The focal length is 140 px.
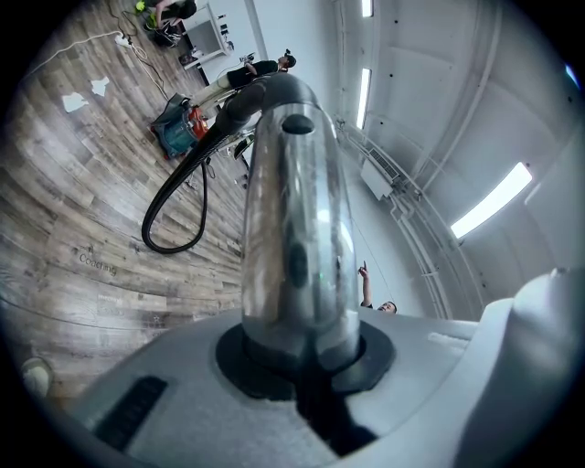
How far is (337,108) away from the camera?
2944mm

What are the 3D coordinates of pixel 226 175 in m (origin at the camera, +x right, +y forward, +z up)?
(-1.280, 2.238, 0.999)

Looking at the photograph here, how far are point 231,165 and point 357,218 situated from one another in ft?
9.772

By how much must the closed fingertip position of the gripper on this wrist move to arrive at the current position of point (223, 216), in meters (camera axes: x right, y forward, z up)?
(-1.020, 1.651, 0.260)

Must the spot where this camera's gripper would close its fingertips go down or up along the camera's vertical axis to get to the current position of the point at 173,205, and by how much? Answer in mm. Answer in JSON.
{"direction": "up", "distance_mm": 267}

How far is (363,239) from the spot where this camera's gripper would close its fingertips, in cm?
285.3

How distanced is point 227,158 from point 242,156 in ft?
4.652

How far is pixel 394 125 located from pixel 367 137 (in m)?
0.617

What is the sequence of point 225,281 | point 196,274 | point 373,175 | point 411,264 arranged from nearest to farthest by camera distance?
point 196,274 < point 225,281 < point 411,264 < point 373,175

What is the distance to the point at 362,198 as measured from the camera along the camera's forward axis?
3049 mm

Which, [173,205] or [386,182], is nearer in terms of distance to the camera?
[173,205]

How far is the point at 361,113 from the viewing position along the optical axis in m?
2.048

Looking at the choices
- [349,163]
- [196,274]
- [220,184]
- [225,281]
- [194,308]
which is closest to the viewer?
[194,308]

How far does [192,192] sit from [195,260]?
0.709 metres

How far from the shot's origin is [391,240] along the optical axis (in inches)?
99.09

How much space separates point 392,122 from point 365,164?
1101 millimetres

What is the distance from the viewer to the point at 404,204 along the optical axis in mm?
2210

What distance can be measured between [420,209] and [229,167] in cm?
383.2

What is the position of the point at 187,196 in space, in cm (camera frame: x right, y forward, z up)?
(-105.9, 111.4, 34.1)

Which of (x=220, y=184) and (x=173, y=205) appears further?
(x=220, y=184)

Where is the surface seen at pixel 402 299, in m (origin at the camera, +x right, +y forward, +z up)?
(1.926, 2.016, -1.250)

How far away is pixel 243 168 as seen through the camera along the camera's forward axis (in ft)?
11.983

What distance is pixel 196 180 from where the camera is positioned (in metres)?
1.300

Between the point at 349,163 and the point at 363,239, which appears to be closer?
the point at 363,239

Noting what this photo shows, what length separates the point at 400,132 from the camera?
195.5cm

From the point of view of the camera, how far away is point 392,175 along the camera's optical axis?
7.123 ft

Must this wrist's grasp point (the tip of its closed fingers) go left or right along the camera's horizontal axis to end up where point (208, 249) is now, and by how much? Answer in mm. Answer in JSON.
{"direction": "left", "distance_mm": 892}
